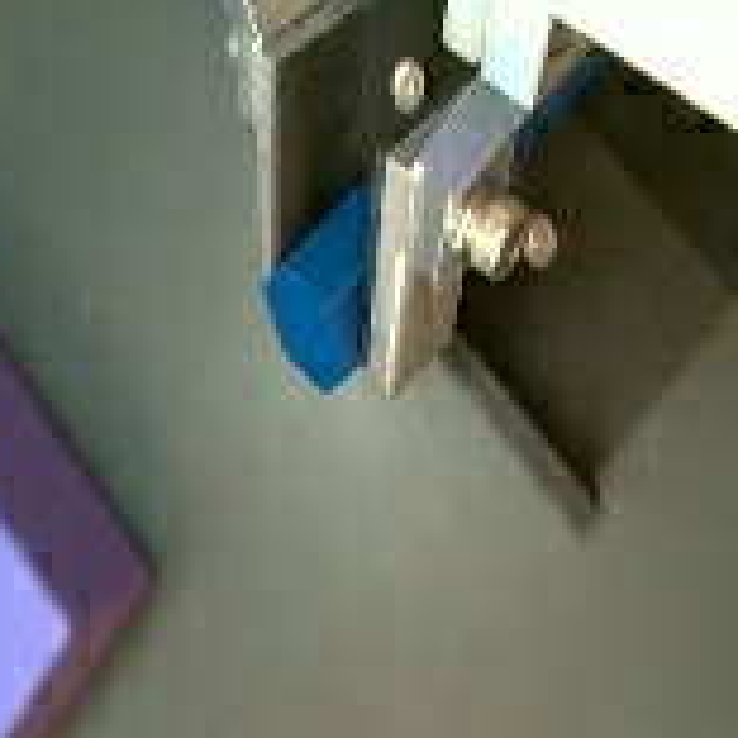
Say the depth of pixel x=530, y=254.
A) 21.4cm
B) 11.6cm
A

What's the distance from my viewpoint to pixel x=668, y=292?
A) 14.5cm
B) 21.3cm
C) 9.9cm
B

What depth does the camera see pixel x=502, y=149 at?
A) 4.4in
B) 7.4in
A

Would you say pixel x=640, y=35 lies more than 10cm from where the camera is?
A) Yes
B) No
B

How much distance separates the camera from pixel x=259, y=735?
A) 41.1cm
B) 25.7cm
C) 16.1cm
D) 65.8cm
B

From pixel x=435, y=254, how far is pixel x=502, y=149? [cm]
1.6cm

